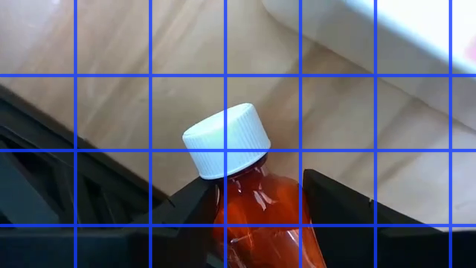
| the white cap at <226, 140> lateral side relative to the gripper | Left |
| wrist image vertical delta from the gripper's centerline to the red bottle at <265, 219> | Down by 4 mm |
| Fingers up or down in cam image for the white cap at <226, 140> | Up |
